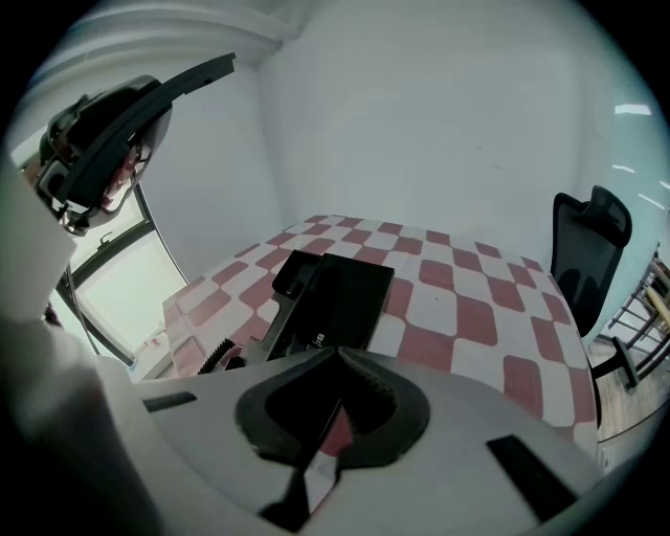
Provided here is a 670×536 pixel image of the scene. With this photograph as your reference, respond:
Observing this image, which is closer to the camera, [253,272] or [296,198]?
[253,272]

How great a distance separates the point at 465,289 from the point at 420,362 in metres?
0.17

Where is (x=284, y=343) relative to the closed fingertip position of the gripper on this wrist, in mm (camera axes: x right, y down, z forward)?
(-38, 14, 21)

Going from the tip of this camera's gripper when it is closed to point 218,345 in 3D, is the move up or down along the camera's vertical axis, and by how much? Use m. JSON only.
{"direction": "down", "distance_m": 0.051}

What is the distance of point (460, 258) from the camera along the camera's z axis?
0.31 m

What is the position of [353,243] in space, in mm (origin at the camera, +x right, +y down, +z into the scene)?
(44, -61, 392)

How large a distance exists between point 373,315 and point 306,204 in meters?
1.35

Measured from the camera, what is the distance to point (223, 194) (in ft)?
3.22

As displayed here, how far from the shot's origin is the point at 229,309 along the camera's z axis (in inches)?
9.54

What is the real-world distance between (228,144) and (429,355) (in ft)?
5.10

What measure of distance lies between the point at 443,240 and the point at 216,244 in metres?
1.38

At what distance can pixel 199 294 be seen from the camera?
0.913 feet

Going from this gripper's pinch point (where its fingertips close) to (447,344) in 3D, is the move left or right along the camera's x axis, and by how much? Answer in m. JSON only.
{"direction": "right", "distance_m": 0.147}

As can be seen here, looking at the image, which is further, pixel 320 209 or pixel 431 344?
pixel 320 209

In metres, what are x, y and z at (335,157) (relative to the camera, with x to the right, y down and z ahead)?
(-0.002, -0.750, 0.948)

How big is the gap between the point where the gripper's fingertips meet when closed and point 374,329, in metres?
0.04

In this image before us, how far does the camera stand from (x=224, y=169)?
0.92m

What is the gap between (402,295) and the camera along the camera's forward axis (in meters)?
0.24

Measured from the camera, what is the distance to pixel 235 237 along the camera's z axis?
116.3 centimetres

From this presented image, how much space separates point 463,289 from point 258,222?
149.6 cm

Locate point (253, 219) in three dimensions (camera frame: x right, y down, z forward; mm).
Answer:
(-723, -428, 1274)

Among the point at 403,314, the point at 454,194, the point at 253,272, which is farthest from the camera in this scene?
the point at 454,194

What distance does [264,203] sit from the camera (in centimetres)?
132.1

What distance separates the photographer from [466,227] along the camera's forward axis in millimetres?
770

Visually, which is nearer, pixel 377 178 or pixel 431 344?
pixel 431 344

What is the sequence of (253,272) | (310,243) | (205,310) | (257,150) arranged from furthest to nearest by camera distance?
(257,150)
(310,243)
(253,272)
(205,310)

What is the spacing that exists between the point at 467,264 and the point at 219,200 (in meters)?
1.43
